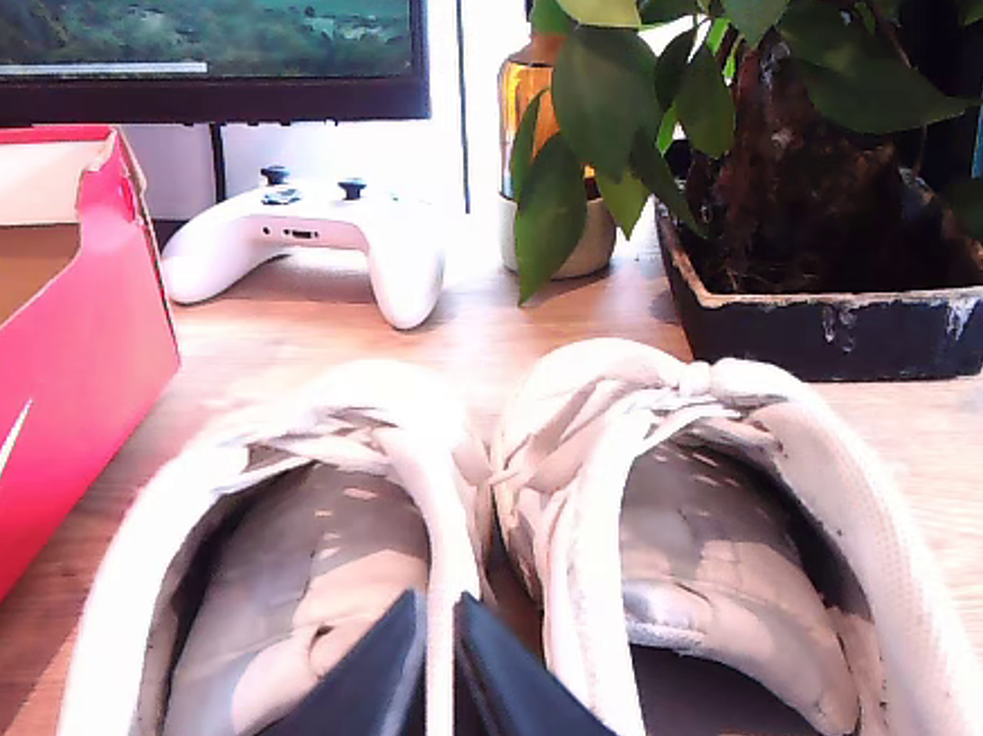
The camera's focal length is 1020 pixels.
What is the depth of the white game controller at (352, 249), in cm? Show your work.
Real size ≈ 14.4 cm
Edge pixels: (184, 229), (445, 261)
Size in the image = √((445 − 184)² + (261 − 229)²) = 263 px
Distance from the camera = focal length × real size / size in the image = 1020 × 14.4 / 263 = 55.8 cm
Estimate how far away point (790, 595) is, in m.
0.24
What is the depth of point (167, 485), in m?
0.24
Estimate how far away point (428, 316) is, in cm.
51.9
